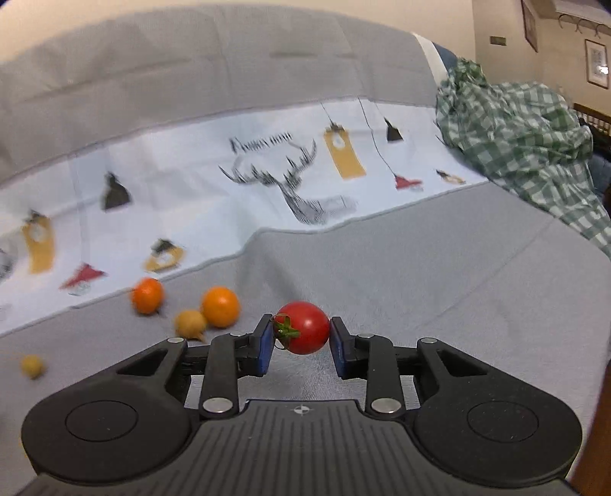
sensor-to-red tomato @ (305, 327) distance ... 131 mm
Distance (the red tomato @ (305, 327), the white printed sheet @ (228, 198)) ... 380 mm
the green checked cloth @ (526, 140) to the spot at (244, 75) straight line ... 694 mm
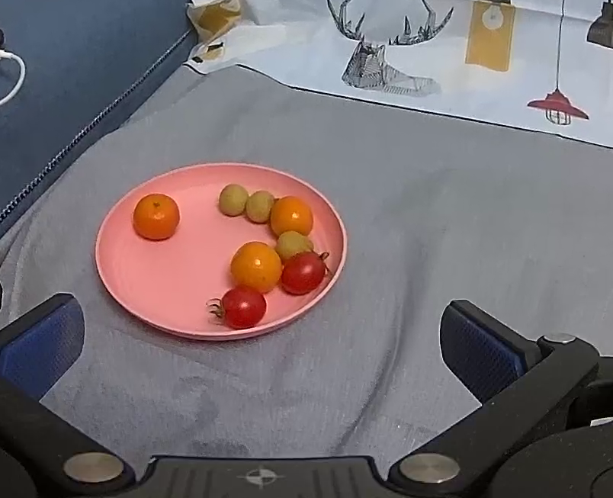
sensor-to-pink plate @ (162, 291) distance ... 436 mm
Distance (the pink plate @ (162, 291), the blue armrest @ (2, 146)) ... 184 mm
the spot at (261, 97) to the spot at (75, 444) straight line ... 629 mm
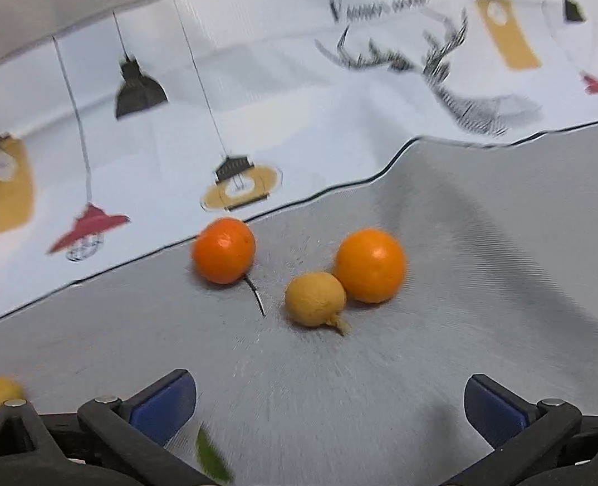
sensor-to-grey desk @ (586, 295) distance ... 178 mm
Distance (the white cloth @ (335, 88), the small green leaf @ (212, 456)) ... 359 mm
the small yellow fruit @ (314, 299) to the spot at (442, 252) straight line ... 79 mm
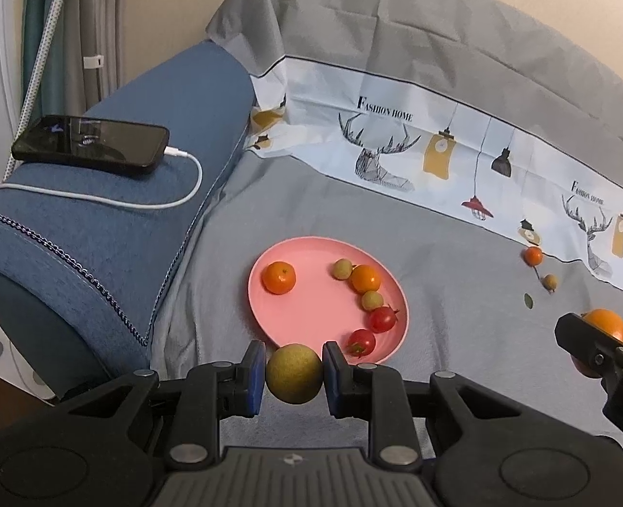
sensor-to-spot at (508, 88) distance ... 668 mm
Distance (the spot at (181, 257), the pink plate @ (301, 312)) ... 158 mm
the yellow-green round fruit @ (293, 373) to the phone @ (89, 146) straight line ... 302 mm
